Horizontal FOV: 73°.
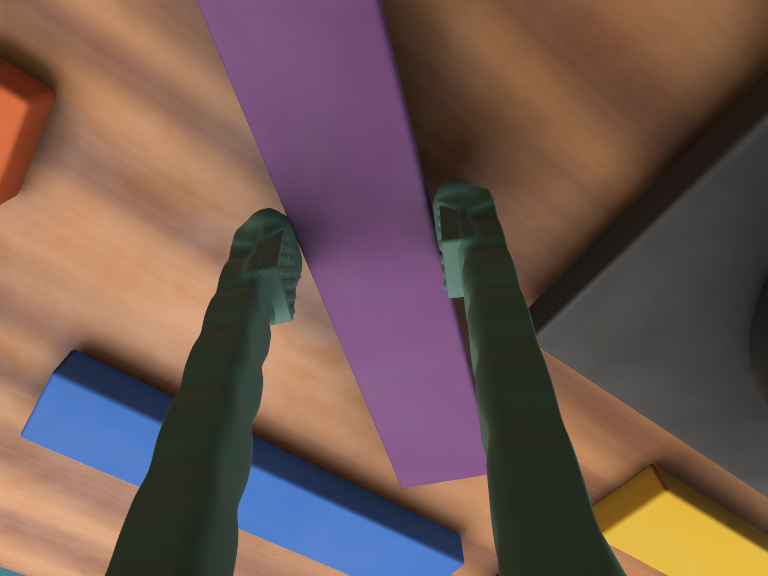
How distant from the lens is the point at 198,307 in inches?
8.48

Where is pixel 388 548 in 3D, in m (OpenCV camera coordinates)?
(0.002, 0.134, 0.266)

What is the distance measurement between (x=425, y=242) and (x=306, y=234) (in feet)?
0.127

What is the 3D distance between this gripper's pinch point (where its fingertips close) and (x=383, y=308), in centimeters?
2.9

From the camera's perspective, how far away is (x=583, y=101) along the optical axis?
0.175m

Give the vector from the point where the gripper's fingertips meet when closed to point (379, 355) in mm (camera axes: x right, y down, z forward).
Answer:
(4, 44, 25)

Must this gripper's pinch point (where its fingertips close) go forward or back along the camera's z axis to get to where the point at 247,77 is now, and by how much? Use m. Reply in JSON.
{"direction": "back", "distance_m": 0.031}

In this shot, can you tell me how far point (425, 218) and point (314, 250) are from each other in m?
0.038

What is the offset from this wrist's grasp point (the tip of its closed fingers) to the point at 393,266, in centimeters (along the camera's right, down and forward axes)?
(0.9, 1.1, 0.2)

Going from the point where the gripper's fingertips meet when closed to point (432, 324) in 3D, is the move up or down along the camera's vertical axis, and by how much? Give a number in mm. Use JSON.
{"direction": "down", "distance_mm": 32}

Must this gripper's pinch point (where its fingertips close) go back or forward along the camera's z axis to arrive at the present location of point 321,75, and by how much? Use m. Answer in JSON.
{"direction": "back", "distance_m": 0.032}

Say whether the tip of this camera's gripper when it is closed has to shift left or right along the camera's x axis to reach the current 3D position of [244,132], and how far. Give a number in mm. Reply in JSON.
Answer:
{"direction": "left", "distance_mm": 43}

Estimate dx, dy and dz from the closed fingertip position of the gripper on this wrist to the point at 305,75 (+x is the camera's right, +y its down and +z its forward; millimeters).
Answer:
(-15, -39, -32)

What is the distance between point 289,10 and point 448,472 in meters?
0.195

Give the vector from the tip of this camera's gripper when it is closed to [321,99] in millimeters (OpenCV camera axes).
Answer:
(-11, -34, -28)

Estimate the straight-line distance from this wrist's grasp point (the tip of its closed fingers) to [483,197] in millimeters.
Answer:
41

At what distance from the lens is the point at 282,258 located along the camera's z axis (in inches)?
5.82

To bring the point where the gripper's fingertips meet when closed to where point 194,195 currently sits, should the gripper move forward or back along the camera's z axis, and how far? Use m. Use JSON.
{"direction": "forward", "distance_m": 0.019}

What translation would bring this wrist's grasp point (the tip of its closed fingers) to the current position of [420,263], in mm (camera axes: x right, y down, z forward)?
(18, 10, 2)

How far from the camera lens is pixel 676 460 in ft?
0.856
